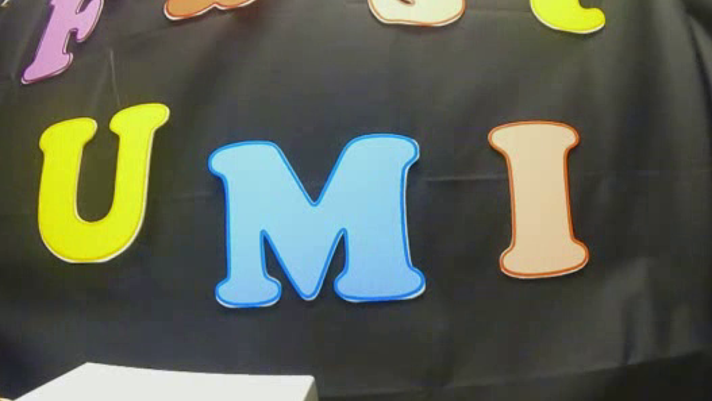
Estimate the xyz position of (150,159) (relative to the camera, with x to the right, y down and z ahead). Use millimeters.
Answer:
(-374, -92, 714)

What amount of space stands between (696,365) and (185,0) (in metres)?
1.303

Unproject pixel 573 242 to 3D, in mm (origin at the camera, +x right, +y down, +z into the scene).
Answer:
(362, 75, 655)

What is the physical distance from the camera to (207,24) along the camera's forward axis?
2.460 feet

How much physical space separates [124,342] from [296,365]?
333mm

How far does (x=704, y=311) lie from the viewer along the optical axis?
57.6cm

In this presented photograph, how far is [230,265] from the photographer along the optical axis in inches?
27.35

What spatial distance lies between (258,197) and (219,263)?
139 mm

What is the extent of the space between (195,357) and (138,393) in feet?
0.581

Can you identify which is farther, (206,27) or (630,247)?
(206,27)

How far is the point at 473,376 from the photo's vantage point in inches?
24.78

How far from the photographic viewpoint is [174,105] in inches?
28.60

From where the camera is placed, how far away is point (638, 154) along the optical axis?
664 millimetres

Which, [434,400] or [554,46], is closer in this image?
[434,400]

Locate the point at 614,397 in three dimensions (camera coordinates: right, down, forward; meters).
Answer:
(0.440, 0.390, 0.581)

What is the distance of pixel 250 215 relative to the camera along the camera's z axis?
0.706 meters

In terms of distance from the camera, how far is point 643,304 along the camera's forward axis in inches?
23.85

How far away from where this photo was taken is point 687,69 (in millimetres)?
656

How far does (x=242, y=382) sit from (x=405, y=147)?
1.596ft

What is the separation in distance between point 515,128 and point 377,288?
0.384 m
